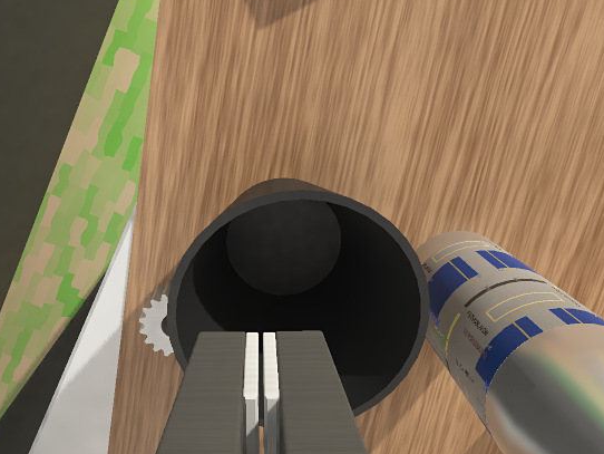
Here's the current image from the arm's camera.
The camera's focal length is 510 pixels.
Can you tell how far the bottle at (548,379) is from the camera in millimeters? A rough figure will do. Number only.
151

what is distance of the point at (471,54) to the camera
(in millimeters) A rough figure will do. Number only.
234

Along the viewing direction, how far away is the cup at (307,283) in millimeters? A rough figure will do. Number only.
254

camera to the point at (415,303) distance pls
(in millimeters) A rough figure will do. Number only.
179

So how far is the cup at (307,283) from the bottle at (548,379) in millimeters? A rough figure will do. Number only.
124

